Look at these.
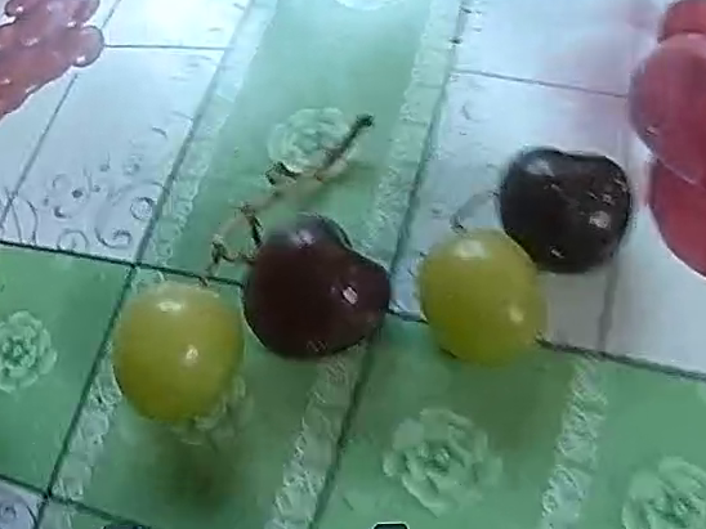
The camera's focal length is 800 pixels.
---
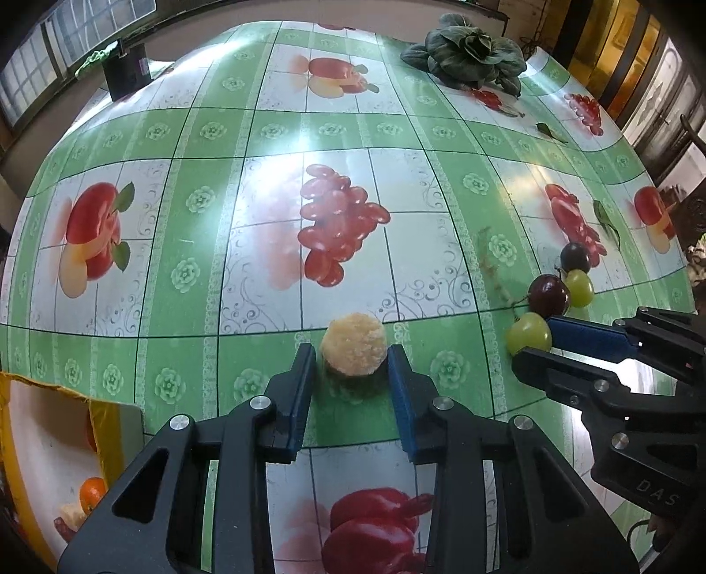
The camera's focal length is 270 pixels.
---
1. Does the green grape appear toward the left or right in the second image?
right
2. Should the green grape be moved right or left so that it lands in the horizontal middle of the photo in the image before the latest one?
right
